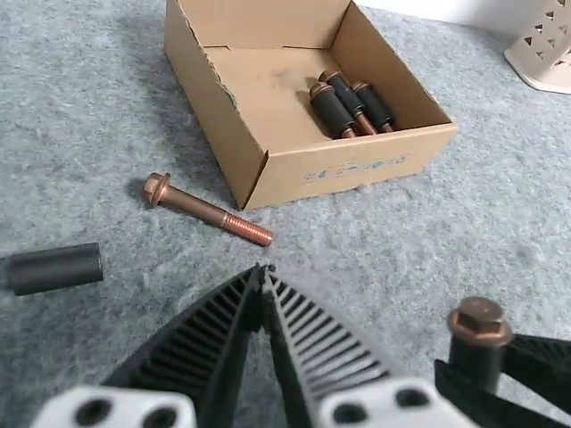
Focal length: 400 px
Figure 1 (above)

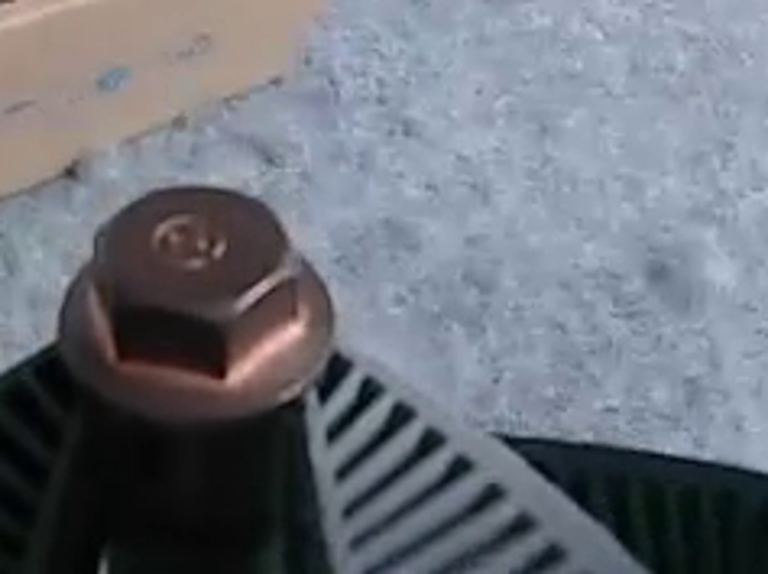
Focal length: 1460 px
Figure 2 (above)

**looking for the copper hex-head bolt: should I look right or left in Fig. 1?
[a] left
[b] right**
b

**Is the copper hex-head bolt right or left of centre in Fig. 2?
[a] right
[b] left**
b

